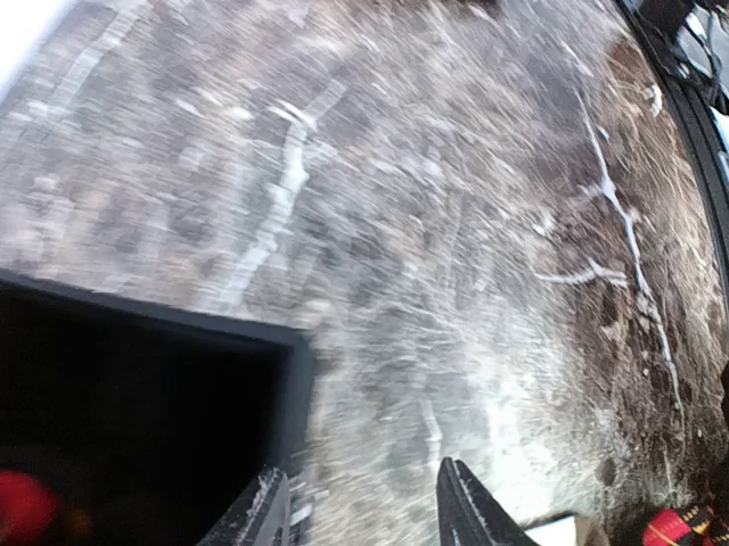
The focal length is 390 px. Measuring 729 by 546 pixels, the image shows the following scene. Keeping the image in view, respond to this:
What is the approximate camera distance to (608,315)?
0.672ft

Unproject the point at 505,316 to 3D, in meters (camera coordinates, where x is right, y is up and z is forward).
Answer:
(0.083, -0.023, 0.205)

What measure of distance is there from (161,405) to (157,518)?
5.3 cm

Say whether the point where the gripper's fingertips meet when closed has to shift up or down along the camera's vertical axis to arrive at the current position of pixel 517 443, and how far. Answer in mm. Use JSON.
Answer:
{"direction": "down", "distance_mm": 35}

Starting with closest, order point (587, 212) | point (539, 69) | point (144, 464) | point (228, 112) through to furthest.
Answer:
point (144, 464) → point (587, 212) → point (228, 112) → point (539, 69)

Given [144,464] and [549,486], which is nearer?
[144,464]

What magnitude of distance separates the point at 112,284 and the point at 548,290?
26.2 centimetres

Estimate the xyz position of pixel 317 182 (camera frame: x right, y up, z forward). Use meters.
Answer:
(-0.023, 0.056, 0.232)

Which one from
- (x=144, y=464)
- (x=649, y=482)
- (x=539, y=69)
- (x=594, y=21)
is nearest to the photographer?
(x=144, y=464)

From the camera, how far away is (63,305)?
130mm

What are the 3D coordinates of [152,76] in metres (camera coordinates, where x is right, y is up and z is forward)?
(-0.171, 0.167, 0.270)

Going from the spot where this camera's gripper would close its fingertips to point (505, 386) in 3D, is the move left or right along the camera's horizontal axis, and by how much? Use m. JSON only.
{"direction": "right", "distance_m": 0.077}

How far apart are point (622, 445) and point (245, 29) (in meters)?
0.421

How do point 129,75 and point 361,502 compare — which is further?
point 129,75

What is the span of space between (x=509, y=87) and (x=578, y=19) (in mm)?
181

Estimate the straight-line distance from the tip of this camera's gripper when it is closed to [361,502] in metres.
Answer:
0.100

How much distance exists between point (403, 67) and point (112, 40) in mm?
297

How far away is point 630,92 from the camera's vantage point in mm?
274

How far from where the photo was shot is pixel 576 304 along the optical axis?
0.680 feet

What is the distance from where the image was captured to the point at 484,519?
0.204ft

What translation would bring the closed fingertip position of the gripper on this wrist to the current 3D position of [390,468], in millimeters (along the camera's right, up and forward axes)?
(15, -43, 86)

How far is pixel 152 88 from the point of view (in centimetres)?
26.5

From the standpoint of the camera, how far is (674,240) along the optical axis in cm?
22.3

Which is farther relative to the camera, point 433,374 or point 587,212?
point 587,212

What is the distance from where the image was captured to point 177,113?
254 millimetres

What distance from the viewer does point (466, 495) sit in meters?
0.072
